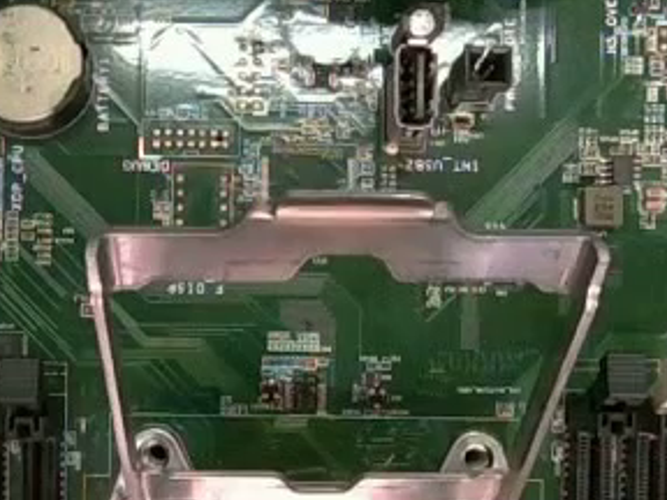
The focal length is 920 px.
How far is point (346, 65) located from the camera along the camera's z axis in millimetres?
166

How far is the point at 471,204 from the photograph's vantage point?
164 mm

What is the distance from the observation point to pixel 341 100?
0.17 metres

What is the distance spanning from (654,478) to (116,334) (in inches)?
3.74

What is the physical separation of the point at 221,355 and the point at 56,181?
0.136 feet

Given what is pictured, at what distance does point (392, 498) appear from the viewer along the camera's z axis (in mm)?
153

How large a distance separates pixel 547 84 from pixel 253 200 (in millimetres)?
55

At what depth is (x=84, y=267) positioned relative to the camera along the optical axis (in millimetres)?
157

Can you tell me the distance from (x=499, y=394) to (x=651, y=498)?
1.23 inches

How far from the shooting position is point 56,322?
0.511 feet

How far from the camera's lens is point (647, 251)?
166 mm

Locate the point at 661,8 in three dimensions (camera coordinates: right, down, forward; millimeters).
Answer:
(57, -41, 172)

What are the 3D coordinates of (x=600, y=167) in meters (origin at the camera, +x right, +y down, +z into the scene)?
(0.046, -0.014, 0.167)

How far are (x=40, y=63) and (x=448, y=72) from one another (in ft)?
0.23

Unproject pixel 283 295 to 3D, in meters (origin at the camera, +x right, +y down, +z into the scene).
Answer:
(-0.009, 0.008, 0.158)

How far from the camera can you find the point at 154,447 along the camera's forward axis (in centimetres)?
15.4

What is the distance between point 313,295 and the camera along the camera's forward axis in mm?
159

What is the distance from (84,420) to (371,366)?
0.05m
